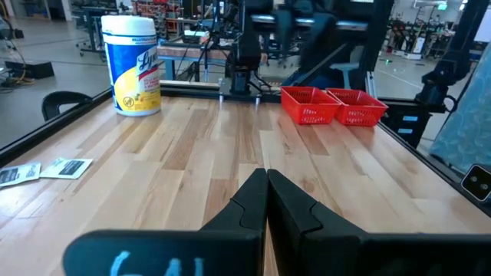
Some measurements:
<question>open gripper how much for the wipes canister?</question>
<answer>In reality, the wipes canister is 10.5 centimeters wide.</answer>
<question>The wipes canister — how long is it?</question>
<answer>The longest side of the wipes canister is approximately 20.8 centimeters.</answer>
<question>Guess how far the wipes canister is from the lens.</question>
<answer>The camera is separated from the wipes canister by 50.1 centimeters.</answer>
